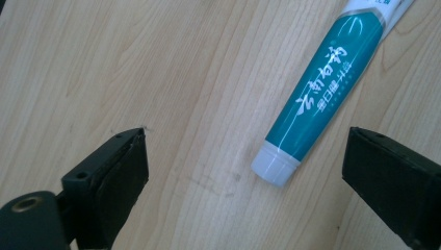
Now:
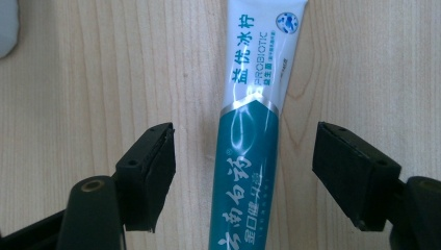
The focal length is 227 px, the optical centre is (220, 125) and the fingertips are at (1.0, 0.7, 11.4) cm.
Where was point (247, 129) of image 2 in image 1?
[355, 30]
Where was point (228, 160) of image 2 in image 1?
[329, 48]
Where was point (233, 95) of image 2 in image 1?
[354, 5]
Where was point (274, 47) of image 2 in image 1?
out of view
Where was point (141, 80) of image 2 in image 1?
out of view
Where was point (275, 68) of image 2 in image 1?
out of view
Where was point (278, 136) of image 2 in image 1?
[375, 49]
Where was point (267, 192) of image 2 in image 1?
[349, 81]
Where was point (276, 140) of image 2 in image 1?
[373, 48]
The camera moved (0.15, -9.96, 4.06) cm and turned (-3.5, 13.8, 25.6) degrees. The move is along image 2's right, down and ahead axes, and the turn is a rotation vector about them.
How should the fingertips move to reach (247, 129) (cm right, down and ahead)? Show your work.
Match in image 1: (355, 30)
Lens distortion: small
With the camera's turn undone = (355, 30) rotated by (3.5, -13.8, -25.6) degrees = (242, -13)
Shift in y = -13 - 129 = -142 px
Pixels from centre = -13 - 125 = -138 px
Depth = (focal length × move down - pixels from centre × move ahead) / shift = (227 × (-9.96) - (-138) × 4.06) / (-142) = (-2260.92 - (-560.28)) / (-142) = -1700.64 / (-142) = 12.0 cm
Right of the camera = (x - centre x) × depth / focal length = (247 - 220) × 12.0 / 227 = 1.4 cm
Down from the camera = (y - centre y) × depth / focal length = (129 - 125) × 12.0 / 227 = 0.2 cm
From the fingertips = (right, down, depth) - fingertips = (1.4, 0.2, 12.0) - (1.0, 0.7, 11.4) = (0.4, -0.5, 0.6) cm
Between the fingers? maybe
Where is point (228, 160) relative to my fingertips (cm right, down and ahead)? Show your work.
Match in image 1: (329, 48)
Lens distortion: small
With the camera's turn undone = (329, 48) rotated by (3.5, -13.8, -25.6) degrees = (227, 11)
Shift in y = 11 - 160 = -149 px
Pixels from centre = 11 - 125 = -114 px
Depth = (focal length × move down - pixels from centre × move ahead) / shift = (227 × (-9.96) - (-114) × 4.06) / (-149) = (-2260.92 - (-462.84)) / (-149) = -1798.08 / (-149) = 12.1 cm
Right of the camera = (x - centre x) × depth / focal length = (228 - 220) × 12.1 / 227 = 0.4 cm
Down from the camera = (y - centre y) × depth / focal length = (160 - 125) × 12.1 / 227 = 1.9 cm
From the fingertips = (right, down, depth) - fingertips = (0.4, 1.9, 12.1) - (1.0, 0.7, 11.4) = (-0.6, 1.2, 0.7) cm
Between the fingers? maybe
